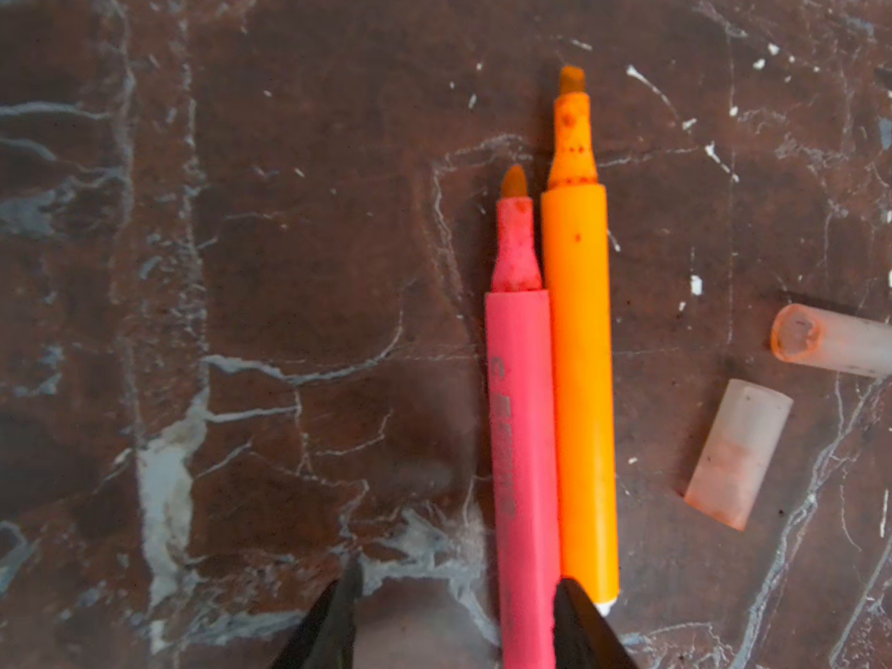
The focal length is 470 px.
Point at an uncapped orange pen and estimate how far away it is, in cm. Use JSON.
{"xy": [584, 386], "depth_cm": 11.0}
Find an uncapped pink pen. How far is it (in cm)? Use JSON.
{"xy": [523, 487], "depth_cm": 10.9}
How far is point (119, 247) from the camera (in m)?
0.096
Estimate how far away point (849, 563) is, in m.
0.155
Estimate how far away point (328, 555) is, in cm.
11.2
